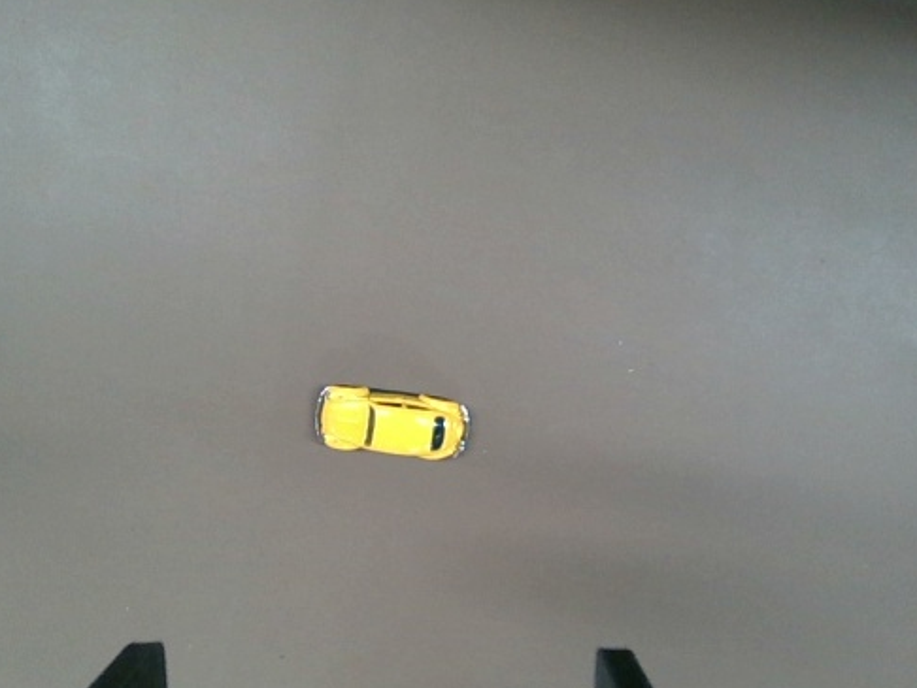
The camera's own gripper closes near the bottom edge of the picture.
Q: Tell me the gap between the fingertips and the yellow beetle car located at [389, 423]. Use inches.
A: 14.5
